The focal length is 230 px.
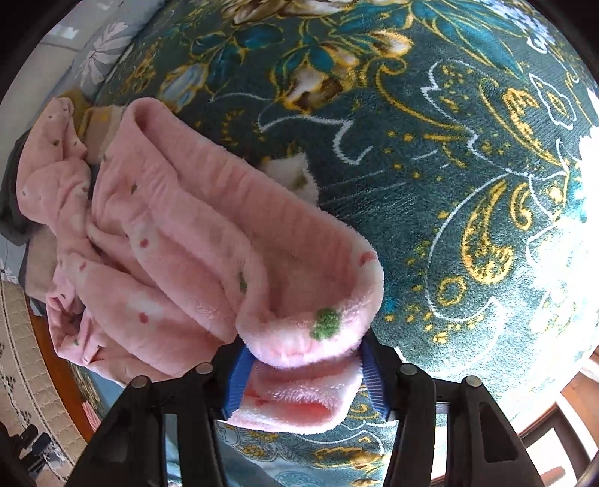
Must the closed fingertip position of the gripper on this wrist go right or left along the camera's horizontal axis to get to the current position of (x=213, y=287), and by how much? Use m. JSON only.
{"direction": "left", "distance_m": 0.054}

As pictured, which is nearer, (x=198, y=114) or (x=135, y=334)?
(x=135, y=334)

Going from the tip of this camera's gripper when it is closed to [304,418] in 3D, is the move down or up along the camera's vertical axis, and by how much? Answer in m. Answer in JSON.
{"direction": "down", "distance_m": 0.039}

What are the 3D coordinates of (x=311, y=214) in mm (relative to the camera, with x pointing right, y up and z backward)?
(4, 24, -112)

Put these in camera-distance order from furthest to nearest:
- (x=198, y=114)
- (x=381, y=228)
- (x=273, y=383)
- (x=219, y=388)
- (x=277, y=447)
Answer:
(x=277, y=447), (x=198, y=114), (x=381, y=228), (x=273, y=383), (x=219, y=388)

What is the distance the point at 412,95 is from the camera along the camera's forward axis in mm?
103

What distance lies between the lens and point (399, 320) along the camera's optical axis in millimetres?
129

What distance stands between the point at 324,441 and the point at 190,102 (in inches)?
13.25

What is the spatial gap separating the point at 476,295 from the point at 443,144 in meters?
0.09

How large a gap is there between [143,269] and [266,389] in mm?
119

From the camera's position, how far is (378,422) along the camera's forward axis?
0.14 metres

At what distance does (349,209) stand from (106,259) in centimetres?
21.7

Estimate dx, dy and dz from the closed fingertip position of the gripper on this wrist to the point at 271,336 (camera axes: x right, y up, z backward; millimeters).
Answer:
(-14, 7, 41)

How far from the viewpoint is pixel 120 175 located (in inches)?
5.55

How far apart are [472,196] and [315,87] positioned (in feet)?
0.40

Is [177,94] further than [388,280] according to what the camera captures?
Yes

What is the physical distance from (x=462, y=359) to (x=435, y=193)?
11.0cm

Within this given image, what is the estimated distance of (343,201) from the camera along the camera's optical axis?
0.13 m

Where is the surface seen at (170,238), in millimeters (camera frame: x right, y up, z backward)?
(-89, 17, -136)

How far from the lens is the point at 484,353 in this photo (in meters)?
0.11

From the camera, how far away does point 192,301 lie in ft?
0.42

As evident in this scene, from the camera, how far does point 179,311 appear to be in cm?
13.7

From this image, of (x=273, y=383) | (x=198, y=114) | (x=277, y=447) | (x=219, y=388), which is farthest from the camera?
(x=277, y=447)

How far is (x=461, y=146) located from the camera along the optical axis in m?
0.10

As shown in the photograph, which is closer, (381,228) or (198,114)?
(381,228)

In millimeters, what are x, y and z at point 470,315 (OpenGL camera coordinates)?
(104, -32, -114)

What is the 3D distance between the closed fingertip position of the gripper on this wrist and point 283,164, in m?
0.10
